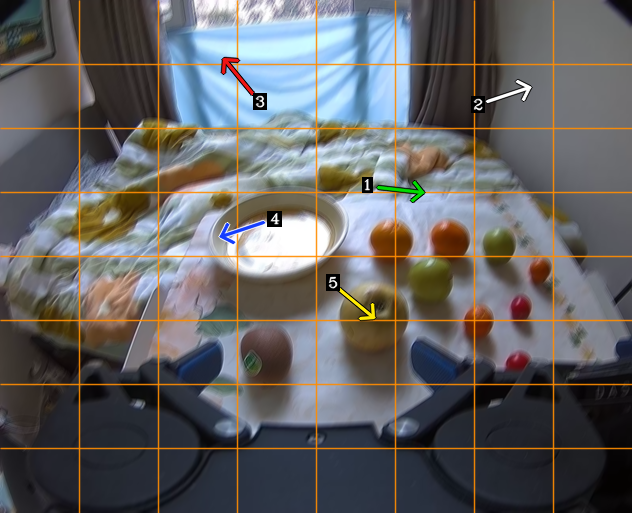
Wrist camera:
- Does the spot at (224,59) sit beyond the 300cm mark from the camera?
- No
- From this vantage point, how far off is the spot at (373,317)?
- The scene depth at the spot at (373,317) is 27.1cm.
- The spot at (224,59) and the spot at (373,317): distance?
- The spot at (224,59) and the spot at (373,317) are 159.8cm apart.
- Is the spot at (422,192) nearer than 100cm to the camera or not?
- Yes
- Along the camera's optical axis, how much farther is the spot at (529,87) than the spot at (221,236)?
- Behind the spot at (221,236), at a greater camera distance, sits the spot at (529,87), by 37.0cm.
